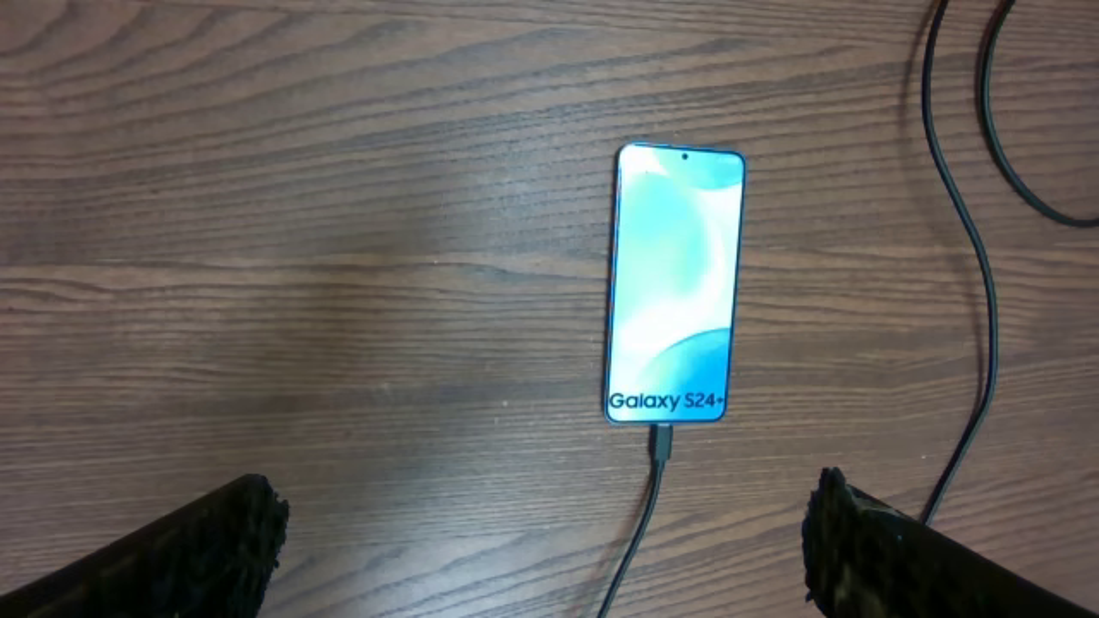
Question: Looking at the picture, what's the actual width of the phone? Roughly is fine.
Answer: About 0.07 metres.

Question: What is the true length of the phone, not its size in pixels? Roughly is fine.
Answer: About 0.16 metres.

